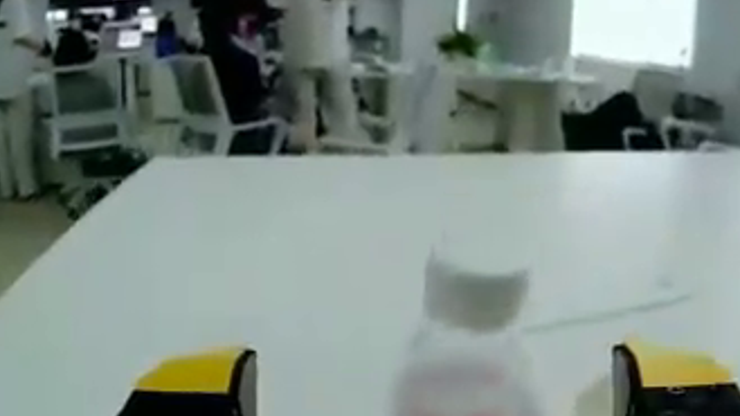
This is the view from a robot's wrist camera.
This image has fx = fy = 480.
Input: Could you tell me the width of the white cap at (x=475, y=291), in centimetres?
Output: approx. 3.0 centimetres
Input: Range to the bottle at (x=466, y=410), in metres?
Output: approx. 0.135 metres
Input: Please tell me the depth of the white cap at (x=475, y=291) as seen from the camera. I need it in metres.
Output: approx. 0.131 metres
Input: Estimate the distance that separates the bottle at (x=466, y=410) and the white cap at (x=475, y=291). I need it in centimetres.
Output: approx. 4.2 centimetres
